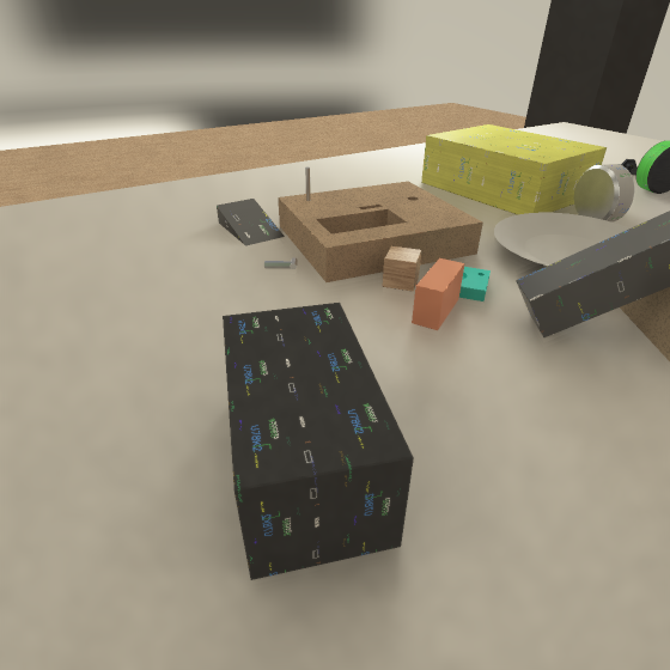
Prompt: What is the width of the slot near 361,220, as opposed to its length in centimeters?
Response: 5.4 cm.

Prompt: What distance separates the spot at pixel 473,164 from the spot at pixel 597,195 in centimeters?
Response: 19.9 cm.

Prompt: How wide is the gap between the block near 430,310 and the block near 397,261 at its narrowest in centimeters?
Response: 2.3 cm.

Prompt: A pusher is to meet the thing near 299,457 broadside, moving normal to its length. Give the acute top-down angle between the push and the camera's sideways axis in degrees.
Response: 13 degrees.

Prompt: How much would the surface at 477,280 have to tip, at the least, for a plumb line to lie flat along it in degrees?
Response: 89 degrees.

